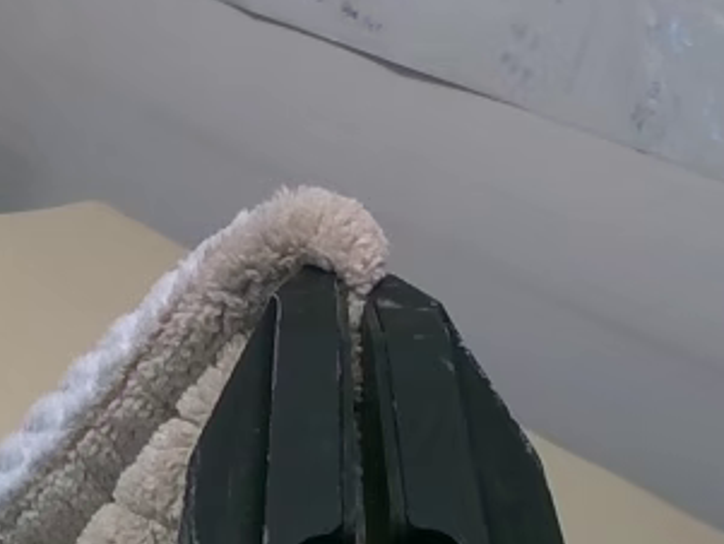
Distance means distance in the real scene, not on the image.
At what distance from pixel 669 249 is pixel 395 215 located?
0.385m

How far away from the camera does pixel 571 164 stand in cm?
135.0

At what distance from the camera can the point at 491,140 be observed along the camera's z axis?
54.50 inches

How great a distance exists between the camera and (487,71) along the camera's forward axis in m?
1.373

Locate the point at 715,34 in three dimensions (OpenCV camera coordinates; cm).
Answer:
(45.0, -30.5, 126.2)

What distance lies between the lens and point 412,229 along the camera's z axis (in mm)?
1447

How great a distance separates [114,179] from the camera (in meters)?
1.639

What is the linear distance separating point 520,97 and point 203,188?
54.2 centimetres

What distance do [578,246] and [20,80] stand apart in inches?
40.68

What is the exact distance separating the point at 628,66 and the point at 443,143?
273mm

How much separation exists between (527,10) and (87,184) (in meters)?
0.818

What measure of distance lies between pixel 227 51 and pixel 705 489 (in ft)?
3.113

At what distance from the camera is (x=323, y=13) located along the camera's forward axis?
4.759 ft

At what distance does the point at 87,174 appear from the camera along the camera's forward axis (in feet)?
5.454

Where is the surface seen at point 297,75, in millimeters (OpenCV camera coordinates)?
(-104, -308, 1481)

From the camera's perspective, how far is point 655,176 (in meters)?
1.314

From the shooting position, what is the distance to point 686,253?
1.314 metres

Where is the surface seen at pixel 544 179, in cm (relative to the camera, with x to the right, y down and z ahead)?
(25.2, -13.1, 136.5)
